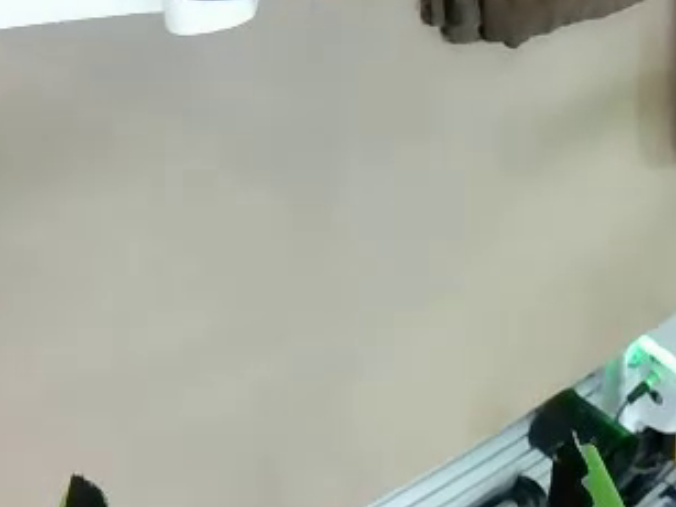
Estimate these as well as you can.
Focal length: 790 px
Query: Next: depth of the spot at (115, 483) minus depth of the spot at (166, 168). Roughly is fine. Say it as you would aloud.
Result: Fifty-one millimetres
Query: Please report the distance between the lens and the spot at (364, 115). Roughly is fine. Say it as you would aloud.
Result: Three hundred seventy-eight millimetres
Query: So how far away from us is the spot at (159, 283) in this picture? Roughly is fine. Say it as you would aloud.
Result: Three hundred forty-nine millimetres
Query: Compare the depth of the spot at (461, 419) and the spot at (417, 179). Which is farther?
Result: The spot at (461, 419)
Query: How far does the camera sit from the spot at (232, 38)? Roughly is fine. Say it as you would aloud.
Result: Three hundred twenty-two millimetres
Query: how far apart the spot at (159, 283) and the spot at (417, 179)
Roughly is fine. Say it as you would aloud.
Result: One hundred forty-seven millimetres
